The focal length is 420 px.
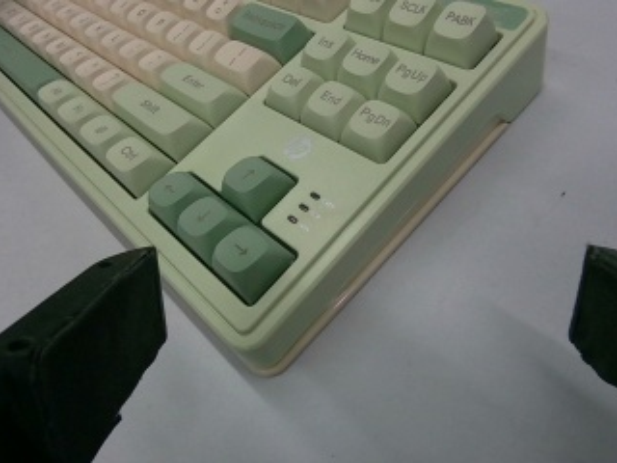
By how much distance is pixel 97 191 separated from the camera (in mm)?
155

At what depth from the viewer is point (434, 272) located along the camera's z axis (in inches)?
5.12

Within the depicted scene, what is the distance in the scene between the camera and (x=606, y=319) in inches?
2.92

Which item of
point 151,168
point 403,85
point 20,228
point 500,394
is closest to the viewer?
point 500,394

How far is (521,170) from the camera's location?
0.469 ft

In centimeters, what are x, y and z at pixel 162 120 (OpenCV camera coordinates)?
(-5.4, -4.1, 15.7)

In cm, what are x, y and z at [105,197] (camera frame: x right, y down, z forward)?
(-7.2, -1.2, 15.2)

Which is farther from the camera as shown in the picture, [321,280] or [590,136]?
[590,136]

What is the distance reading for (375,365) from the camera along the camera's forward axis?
4.69 inches

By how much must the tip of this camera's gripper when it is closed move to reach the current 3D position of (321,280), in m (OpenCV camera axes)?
(-0.010, 0.007, 0.004)

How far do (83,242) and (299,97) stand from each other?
0.105m

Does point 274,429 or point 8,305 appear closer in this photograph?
point 274,429

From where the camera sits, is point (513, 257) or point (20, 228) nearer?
point (513, 257)

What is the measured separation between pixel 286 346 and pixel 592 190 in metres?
0.110

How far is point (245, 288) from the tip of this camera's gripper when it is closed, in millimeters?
32

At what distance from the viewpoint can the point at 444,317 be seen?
122mm

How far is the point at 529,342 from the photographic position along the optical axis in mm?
112

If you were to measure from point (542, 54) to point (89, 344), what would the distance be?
0.545ft

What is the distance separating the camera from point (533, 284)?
0.121 metres

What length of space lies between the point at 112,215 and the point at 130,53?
8.7cm

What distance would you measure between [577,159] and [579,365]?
7.3 centimetres

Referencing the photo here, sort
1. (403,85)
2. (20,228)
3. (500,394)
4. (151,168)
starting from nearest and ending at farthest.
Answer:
(500,394) → (403,85) → (151,168) → (20,228)

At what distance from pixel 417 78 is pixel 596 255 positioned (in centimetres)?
7.7

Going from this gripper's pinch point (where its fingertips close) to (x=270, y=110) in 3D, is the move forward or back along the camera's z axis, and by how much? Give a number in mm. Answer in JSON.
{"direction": "forward", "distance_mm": 40}

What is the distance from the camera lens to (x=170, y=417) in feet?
0.411

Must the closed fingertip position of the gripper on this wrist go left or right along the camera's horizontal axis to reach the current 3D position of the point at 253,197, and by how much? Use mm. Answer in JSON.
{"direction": "left", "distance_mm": 30}

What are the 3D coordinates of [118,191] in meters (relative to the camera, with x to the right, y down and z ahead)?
(-0.067, -0.014, 0.151)
